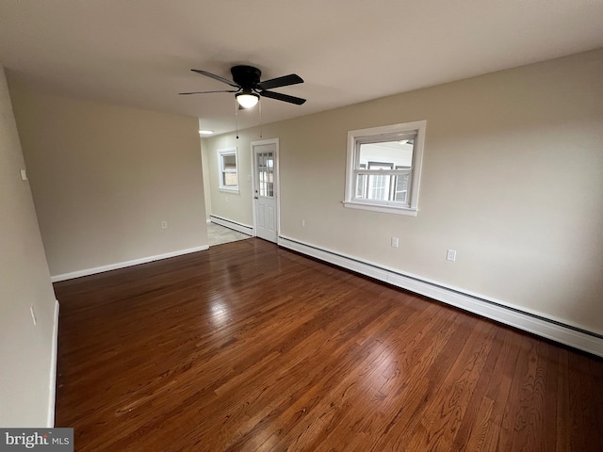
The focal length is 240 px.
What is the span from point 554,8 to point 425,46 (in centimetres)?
68

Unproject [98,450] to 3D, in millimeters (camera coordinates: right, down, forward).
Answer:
(-1096, 1213, 1315)

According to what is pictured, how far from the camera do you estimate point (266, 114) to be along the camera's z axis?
13.0ft

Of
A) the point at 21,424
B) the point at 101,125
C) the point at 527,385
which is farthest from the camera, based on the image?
the point at 101,125

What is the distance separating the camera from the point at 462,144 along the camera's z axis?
2514 mm

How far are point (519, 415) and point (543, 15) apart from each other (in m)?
2.48

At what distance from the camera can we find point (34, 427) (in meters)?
1.13

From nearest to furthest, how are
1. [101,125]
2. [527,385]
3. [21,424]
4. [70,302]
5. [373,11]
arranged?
1. [21,424]
2. [373,11]
3. [527,385]
4. [70,302]
5. [101,125]

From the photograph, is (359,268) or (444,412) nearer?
(444,412)

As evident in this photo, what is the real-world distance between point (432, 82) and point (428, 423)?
295 centimetres

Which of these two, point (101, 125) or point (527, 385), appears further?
point (101, 125)

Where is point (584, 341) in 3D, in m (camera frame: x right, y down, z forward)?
(2.39, 0.97, 2.06)

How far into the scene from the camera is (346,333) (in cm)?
230

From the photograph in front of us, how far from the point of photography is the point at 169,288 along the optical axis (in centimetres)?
314

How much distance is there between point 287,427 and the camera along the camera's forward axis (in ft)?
4.79

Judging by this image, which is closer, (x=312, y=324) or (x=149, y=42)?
(x=149, y=42)

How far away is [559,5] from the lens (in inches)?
54.5

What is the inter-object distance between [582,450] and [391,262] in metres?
2.10

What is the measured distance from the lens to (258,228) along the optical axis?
18.1 feet

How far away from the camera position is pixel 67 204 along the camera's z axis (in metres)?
3.25

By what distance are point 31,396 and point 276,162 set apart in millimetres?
4153

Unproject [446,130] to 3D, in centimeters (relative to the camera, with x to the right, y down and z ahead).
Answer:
(154, -102, 260)

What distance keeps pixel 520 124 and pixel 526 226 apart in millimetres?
917
